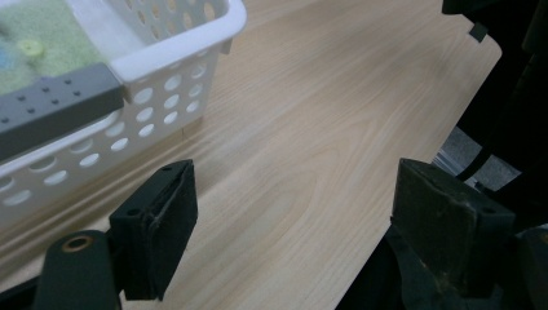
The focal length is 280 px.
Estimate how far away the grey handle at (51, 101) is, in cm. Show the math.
Actual span ≈ 1.7 cm
Opposite edges: (41, 78), (66, 133)
Apparent span = √((66 − 41)² + (133 − 78)²) = 60 px
Depth = focal length × actual span ÷ apparent span = 280 × 1.7 ÷ 60 = 7.9 cm
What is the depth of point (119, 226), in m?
0.06
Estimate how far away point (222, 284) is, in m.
0.14
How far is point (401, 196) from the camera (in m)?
0.09
